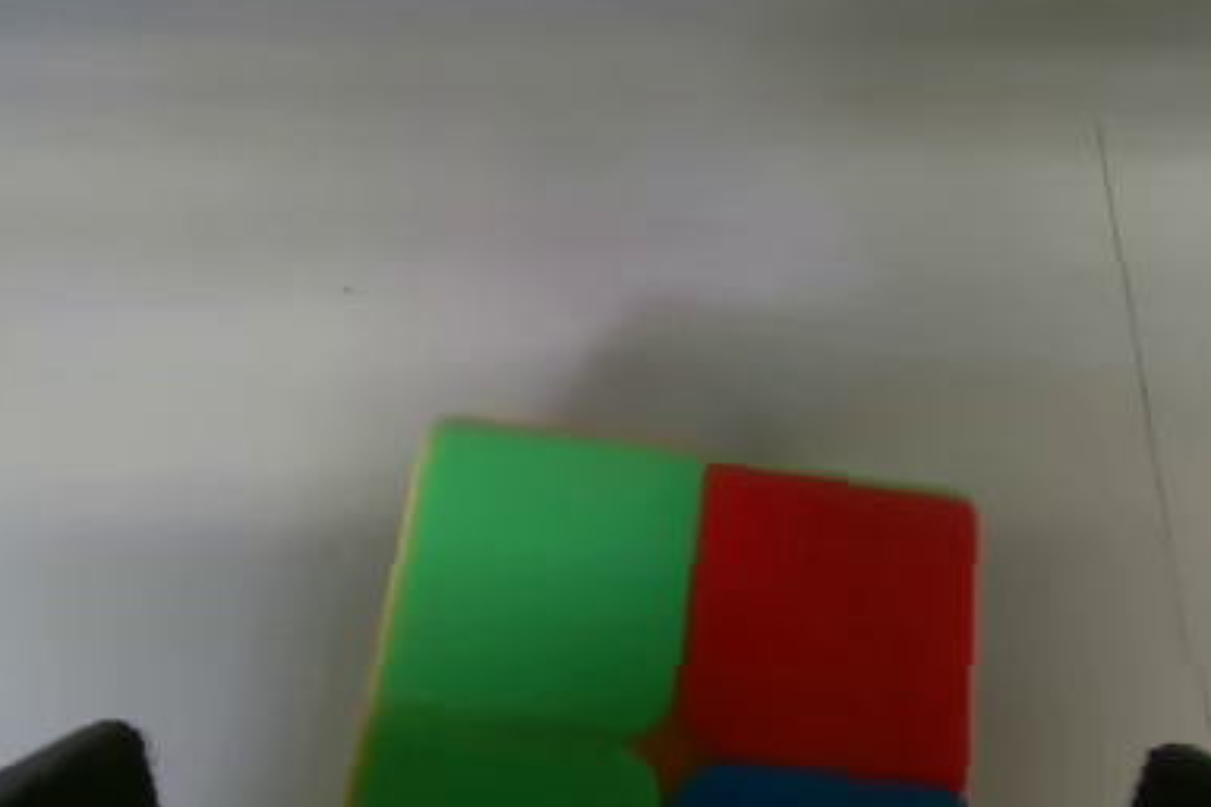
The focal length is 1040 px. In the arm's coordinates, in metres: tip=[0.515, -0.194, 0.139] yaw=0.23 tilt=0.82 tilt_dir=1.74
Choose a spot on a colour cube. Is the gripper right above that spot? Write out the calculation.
Colour cube: pixel (663, 710)
Where the gripper would land: (644, 752)
Error right in the image: about 0.002 m
Error up in the image: about 0.004 m
Image right, in the arm's axes = (cos(yaw), sin(yaw)) = (cos(0.23), sin(0.23)) = (0.974, 0.228)
Image up, in the arm's axes = (-sin(yaw), cos(yaw)) = (-0.228, 0.974)
Move = error right * image right + error up * image up = 0.002 * (0.974, 0.228) + 0.004 * (-0.228, 0.974) = (0.001, 0.004) m
Goal = tip + move = (0.515, -0.194) + (0.001, 0.004) = (0.516, -0.190) m
Length of the move = sqrt(0.001^2 + 0.004^2) = 0.004 m
Lined up (within 0.02 m)? 0.004 < 0.02, so yes
